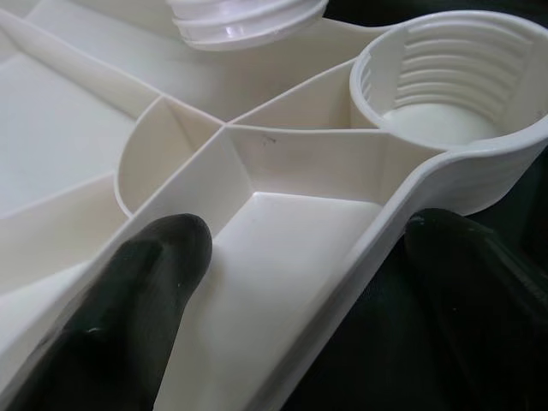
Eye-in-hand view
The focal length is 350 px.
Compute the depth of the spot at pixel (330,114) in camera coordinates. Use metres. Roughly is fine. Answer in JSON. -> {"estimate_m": 0.12}
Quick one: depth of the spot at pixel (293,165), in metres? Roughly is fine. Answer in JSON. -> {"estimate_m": 0.12}
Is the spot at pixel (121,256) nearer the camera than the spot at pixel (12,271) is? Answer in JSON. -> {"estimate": true}
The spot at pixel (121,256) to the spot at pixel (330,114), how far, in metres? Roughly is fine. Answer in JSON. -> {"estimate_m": 0.08}
